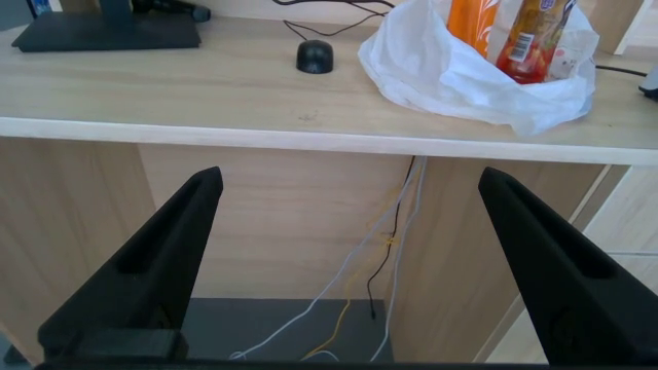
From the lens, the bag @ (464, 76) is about 11.3 inches away.
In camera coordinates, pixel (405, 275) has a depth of 39.6 inches.
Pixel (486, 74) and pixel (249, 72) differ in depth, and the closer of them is pixel (486, 74).
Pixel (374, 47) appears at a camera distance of 16.9 inches.
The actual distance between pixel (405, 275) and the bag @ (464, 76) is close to 31.8 inches.
